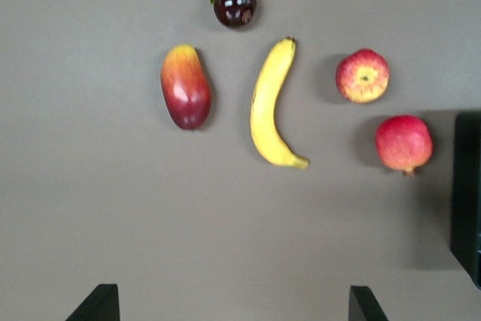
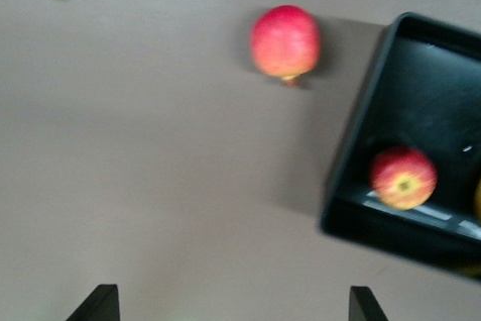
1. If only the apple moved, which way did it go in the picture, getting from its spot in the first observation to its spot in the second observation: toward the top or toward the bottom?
toward the bottom
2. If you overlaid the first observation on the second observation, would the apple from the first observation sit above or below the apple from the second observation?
above
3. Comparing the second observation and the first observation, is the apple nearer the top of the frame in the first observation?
yes
